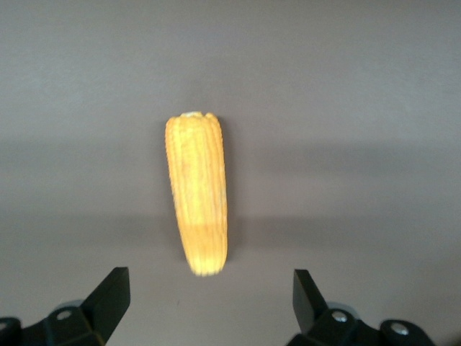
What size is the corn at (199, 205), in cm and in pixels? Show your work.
Physical span ≈ 15.6 cm
Edge pixels: (191, 112), (206, 275)
Apparent span = sqrt((206 - 191)^2 + (275 - 112)^2) = 164 px
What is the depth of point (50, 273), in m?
0.307
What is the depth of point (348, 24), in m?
0.255
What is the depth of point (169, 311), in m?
0.319
